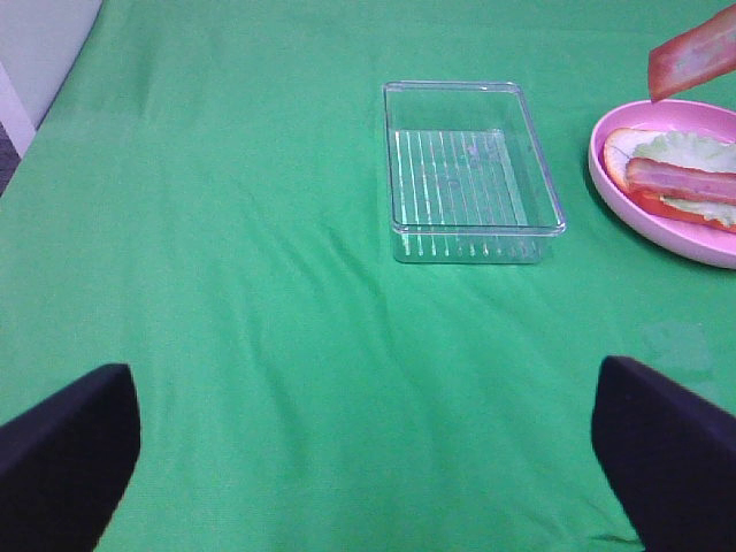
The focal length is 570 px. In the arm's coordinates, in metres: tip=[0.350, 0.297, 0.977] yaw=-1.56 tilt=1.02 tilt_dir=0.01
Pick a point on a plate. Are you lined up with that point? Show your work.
Plate: at (704, 244)
Going straight down, the gripper lands: below the picture
Offset right in the picture ~ 0.278 m
Offset up in the picture ~ 0.234 m
Picture right, in the arm's axes = (cos(yaw), sin(yaw)) = (cos(-1.56), sin(-1.56)) = (0.011, -1.000)
Picture up, in the arm's axes = (-sin(yaw), cos(yaw)) = (1.000, 0.011)
Move = offset right * picture right + offset up * picture up = 0.278 * (0.011, -1.000) + 0.234 * (1.000, 0.011) = (0.237, -0.275) m
Target = tip + move = (0.350, 0.297) + (0.237, -0.275) = (0.587, 0.022) m
Distance to move = sqrt(0.237**2 + (-0.275)**2) = 0.363 m
Lined up (within 0.02 m)? 0.363 >= 0.02, so no
